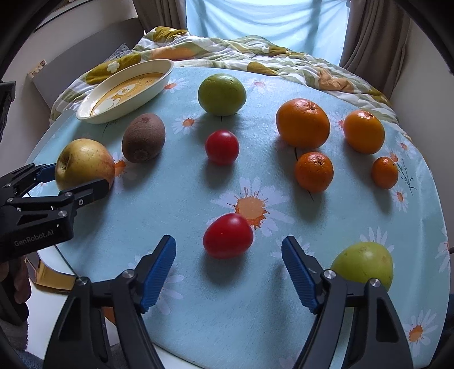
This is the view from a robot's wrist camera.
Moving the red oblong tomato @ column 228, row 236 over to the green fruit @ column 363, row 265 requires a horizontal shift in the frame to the right.
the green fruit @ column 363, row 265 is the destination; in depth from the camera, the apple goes closer
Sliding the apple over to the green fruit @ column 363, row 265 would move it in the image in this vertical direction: down.
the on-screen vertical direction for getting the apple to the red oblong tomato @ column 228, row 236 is down
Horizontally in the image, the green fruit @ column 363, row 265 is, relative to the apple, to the right.
